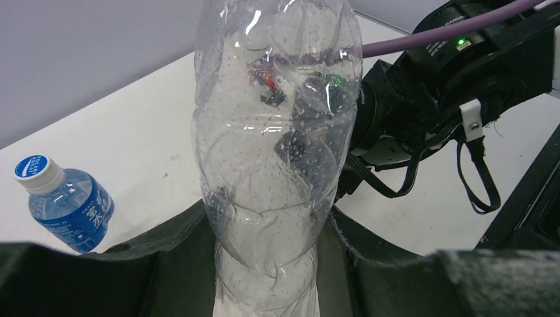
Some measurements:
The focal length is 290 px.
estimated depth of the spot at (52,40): 20 in
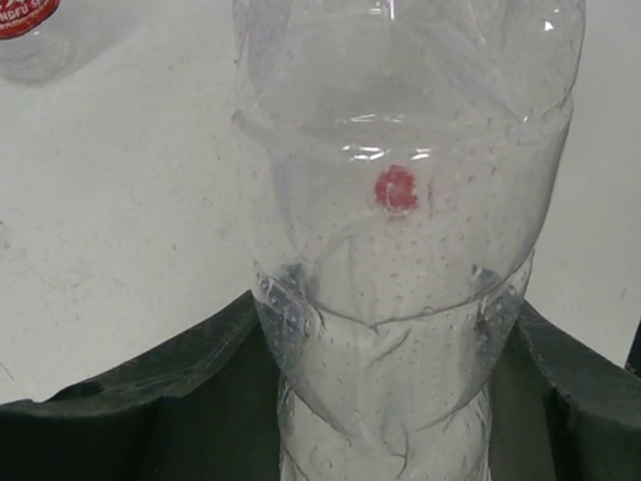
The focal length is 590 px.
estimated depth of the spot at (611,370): 3 in
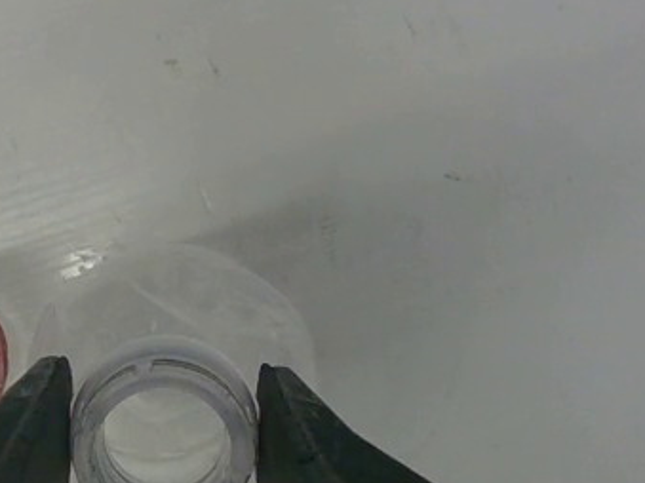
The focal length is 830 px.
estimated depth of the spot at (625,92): 14 in
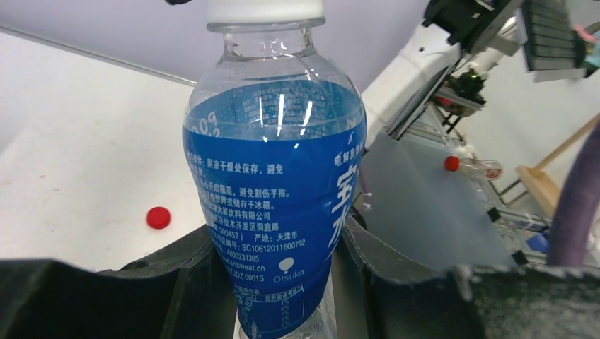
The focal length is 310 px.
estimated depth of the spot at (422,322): 2 in
